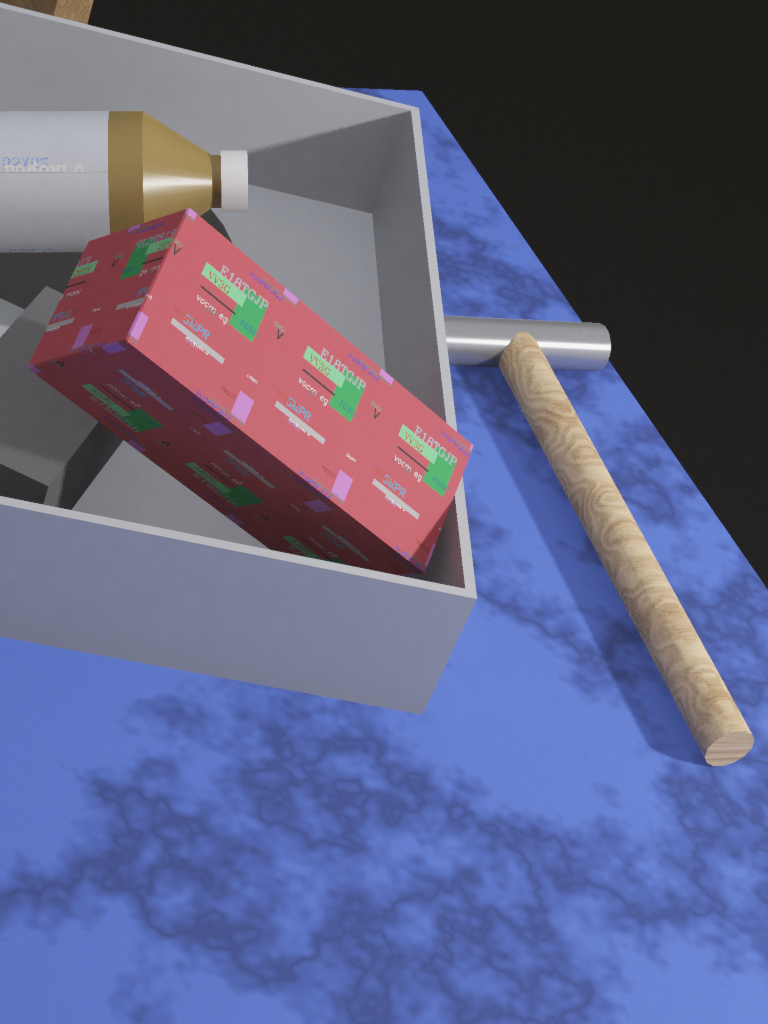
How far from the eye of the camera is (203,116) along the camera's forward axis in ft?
4.214

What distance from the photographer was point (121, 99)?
127.4cm

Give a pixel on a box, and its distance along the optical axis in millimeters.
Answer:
(251, 398), 969 millimeters

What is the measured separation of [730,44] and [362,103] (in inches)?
96.74

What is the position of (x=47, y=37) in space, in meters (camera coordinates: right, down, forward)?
(-0.182, -0.257, 1.247)

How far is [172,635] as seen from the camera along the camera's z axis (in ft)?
3.280

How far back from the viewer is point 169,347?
0.943 meters

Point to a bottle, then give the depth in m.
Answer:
[103, 177], 1.097 m

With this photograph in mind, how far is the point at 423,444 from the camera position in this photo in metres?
1.033

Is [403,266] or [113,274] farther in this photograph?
[403,266]

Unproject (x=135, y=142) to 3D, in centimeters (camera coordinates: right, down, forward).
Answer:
(-11.9, -17.7, 110.2)

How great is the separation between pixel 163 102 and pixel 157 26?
1.891m

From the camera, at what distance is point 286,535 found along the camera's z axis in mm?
1041

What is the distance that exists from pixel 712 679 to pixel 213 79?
17.49 inches

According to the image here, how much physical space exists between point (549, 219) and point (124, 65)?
1.838 m

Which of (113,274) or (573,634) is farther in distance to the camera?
(573,634)

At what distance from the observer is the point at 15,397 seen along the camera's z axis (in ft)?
3.365

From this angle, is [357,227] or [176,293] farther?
[357,227]

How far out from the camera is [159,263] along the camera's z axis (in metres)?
0.946
